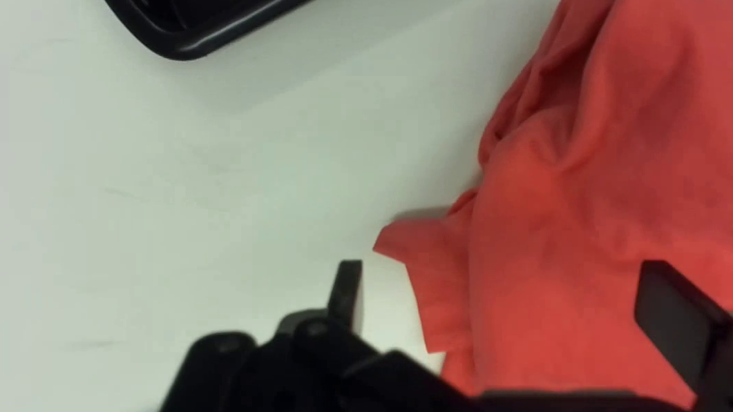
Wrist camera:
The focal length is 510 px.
The spot at pixel (566, 280) lies at a distance from the cloth near (644, 193) of about 5.1 cm.
The depth of the cloth near (644, 193) is 20.9 cm.
From the camera's viewpoint, the closer of the spot at pixel (366, 81) and the spot at pixel (57, 228) is the spot at pixel (366, 81).
The spot at pixel (454, 131) appears at a camera distance of 28.3 cm.
